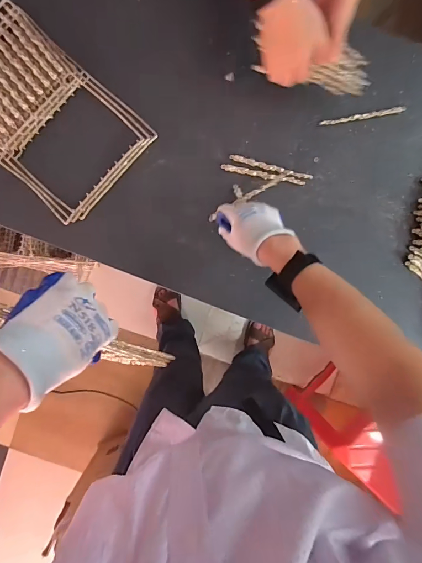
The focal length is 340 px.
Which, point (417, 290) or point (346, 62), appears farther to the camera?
point (417, 290)

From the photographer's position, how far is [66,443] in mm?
1335

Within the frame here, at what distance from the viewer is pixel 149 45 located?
24.52 inches

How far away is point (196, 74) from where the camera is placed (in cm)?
62.1

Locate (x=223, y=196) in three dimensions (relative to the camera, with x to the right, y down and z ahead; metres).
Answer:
(0.024, -0.165, 0.642)

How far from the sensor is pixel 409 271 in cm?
66.2

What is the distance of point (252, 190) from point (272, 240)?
16.4 cm

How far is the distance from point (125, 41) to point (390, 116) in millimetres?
532

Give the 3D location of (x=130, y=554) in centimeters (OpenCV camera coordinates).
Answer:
(-5.9, 19.7, 26.4)

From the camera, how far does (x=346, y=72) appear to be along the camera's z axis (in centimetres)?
53.2

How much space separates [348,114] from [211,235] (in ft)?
1.125

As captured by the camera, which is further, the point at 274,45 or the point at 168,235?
the point at 168,235

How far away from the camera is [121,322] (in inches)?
51.75

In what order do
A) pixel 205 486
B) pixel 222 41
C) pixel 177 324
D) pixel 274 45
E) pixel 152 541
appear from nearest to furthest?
1. pixel 152 541
2. pixel 205 486
3. pixel 274 45
4. pixel 222 41
5. pixel 177 324

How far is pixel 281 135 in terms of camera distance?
2.068 ft

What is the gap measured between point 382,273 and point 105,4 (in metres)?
0.748

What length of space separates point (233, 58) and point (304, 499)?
663 mm

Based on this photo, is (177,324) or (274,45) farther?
(177,324)

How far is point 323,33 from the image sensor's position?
49.1 cm

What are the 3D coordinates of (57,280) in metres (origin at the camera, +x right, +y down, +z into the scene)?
(-0.150, -0.002, 0.330)

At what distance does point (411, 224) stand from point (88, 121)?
0.641 meters

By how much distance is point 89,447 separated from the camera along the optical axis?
1.375 meters

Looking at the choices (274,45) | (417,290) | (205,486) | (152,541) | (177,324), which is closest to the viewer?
(152,541)
